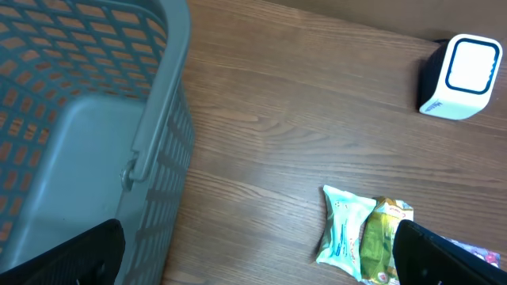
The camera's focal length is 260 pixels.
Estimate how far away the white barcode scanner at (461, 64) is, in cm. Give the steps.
Physical size ~ 14.2 cm
Opposite edges: (446, 118), (470, 35)
Apparent size = sqrt((470 - 446)**2 + (118 - 35)**2) = 86 px
Distance from the camera = focal length * physical size / apparent size = 260 * 14.2 / 86 = 42.9 cm
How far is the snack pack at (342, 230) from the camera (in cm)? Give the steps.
Physical size ~ 11.6 cm
Opposite edges: (335, 265), (350, 193)
Apparent size = sqrt((350 - 335)**2 + (265 - 193)**2) = 74 px
Distance from the camera = focal length * physical size / apparent size = 260 * 11.6 / 74 = 40.8 cm
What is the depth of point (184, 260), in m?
0.41
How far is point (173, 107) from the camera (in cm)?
26.1
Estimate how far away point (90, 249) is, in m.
0.08
